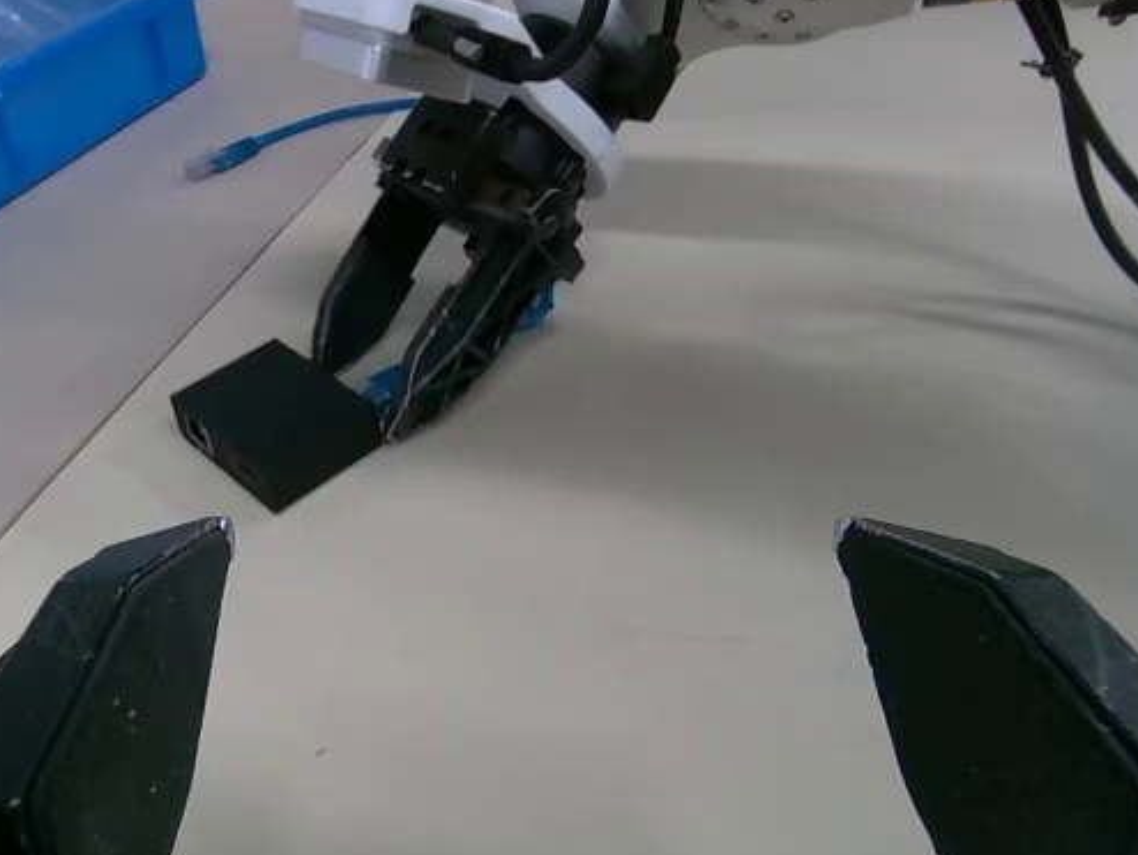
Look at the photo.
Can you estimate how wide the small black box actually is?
About 4.6 cm.

